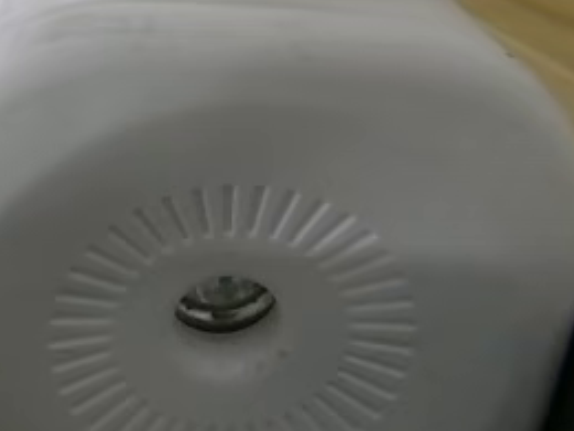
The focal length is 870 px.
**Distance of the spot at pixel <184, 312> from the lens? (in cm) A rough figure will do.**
7 cm

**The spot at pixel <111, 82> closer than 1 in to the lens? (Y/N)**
N

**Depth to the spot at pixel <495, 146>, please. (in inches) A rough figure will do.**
3 in

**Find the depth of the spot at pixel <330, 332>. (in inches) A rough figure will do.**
3 in

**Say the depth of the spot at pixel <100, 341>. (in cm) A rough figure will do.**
7 cm

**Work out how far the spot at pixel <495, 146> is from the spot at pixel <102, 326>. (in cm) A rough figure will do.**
3 cm

